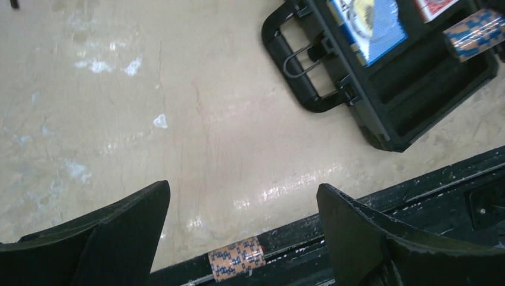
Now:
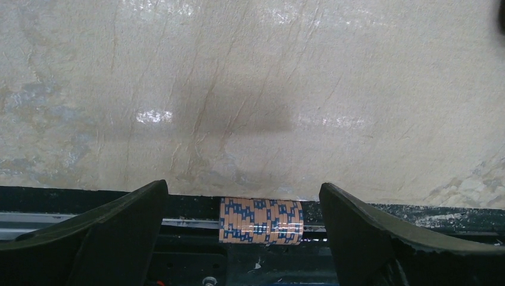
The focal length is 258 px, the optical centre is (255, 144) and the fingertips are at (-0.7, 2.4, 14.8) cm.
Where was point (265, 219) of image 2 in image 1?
[237, 254]
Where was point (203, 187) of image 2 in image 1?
[195, 250]
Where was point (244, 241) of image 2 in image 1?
[231, 274]
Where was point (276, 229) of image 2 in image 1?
[246, 258]
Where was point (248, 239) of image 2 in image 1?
[232, 271]
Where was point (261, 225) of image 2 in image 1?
[236, 258]
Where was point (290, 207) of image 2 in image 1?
[250, 241]
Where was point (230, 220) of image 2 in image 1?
[216, 263]
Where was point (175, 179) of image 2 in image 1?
[177, 251]
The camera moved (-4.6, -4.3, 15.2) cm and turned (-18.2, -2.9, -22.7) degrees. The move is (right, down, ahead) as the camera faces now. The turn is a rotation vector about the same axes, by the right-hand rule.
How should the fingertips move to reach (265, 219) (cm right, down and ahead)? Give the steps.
In image 1: (237, 254)
Lens distortion: small
With the camera's turn undone = (237, 254) rotated by (18.2, 2.9, 22.7) degrees = (228, 156)
Shift in y = 156 - 219 = -63 px
Pixels from centre = 156 - 144 = 12 px
Depth = (focal length * move down - pixels from centre * move ahead) / shift = (258 * (-4.3) - 12 * 15.2) / (-63) = (-1109.4 - 182.4) / (-63) = -1291.8 / (-63) = 20.5 cm
Right of the camera = (x - centre x) * depth / focal length = (265 - 255) * 20.5 / 258 = 0.8 cm
Down from the camera = (y - centre y) * depth / focal length = (219 - 144) * 20.5 / 258 = 6.0 cm
From the fingertips = (right, down, depth) - fingertips = (0.8, 6.0, 20.5) - (-0.7, 2.4, 14.8) = (1.5, 3.6, 5.7) cm
Between the fingers? no
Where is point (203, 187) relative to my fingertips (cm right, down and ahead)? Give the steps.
In image 1: (195, 250)
Lens distortion: small
With the camera's turn undone = (195, 250) rotated by (18.2, 2.9, 22.7) degrees = (193, 138)
Shift in y = 138 - 187 = -49 px
Pixels from centre = 138 - 144 = -6 px
Depth = (focal length * move down - pixels from centre * move ahead) / shift = (258 * (-4.3) - (-6) * 15.2) / (-49) = (-1109.4 - (-91.2)) / (-49) = -1018.2 / (-49) = 20.8 cm
Right of the camera = (x - centre x) * depth / focal length = (203 - 255) * 20.8 / 258 = -4.2 cm
Down from the camera = (y - centre y) * depth / focal length = (187 - 144) * 20.8 / 258 = 3.5 cm
From the fingertips = (right, down, depth) - fingertips = (-4.2, 3.5, 20.8) - (-0.7, 2.4, 14.8) = (-3.5, 1.1, 6.0) cm
Between the fingers? no
